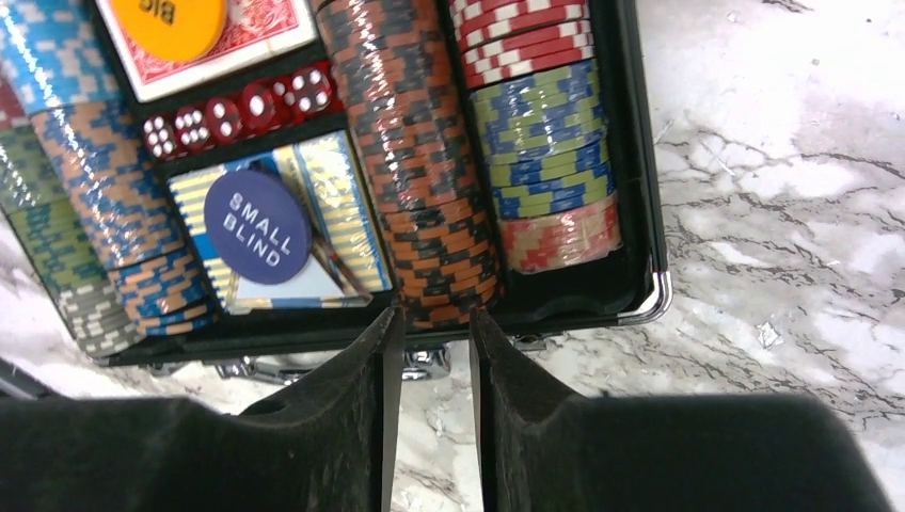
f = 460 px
Compared with the jaws, the red deck seen at column 267, row 36 is off to the left.
Ignoring sideways offset, the red deck seen at column 267, row 36 is ahead of the fingertips along the tool axis by 3.5 inches.
